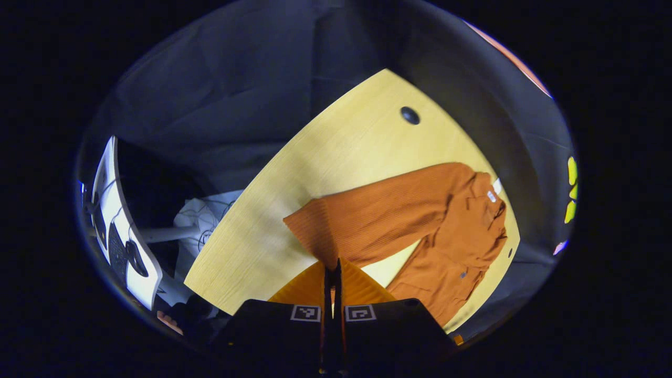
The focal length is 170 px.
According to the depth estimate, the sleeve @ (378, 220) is 249mm from the camera.
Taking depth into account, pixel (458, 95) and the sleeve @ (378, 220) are 401mm apart.
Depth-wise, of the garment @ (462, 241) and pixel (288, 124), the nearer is the garment @ (462, 241).
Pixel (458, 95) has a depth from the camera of 259mm.
